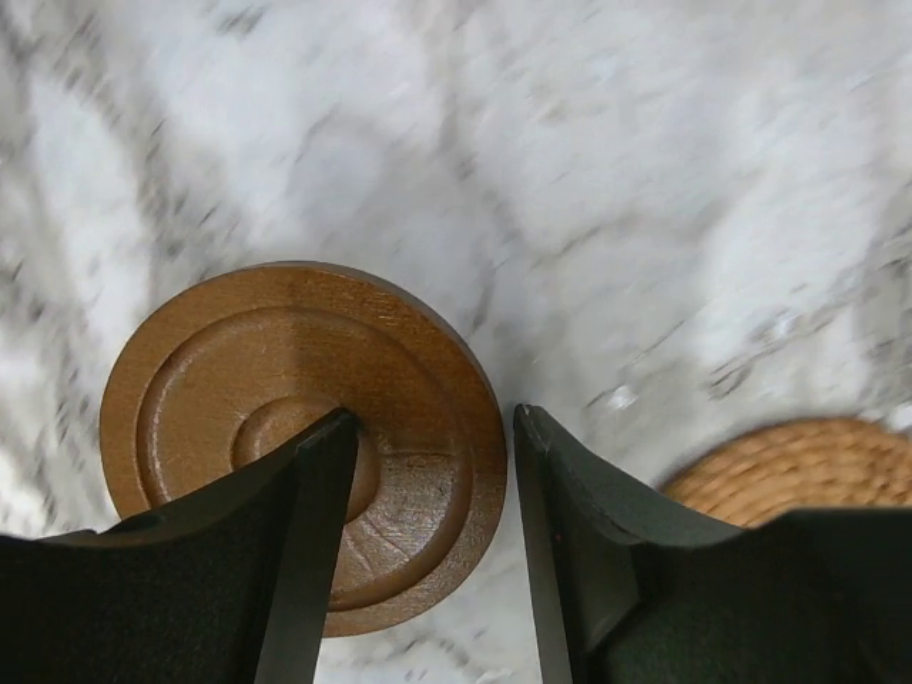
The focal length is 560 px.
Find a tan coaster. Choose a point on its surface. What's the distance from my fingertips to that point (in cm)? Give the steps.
Where the fingertips would meet: pixel (434, 419), depth ≈ 14.9 cm
Tan coaster: pixel (264, 348), depth ≈ 14.3 cm
Ahead = object depth - fingertip depth = 14.3 - 14.9 = -0.6 cm
Right of the fingertips ≈ -4.3 cm
Down from the fingertips ≈ -1.9 cm
Distance = sqrt(ahead^2 + right^2 + down^2) = sqrt((-0.6)^2 + (-4.3)^2 + (-1.9)^2) = 4.7 cm
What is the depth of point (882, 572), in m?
0.032
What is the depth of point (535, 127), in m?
0.133
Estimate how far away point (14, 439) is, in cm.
16.1
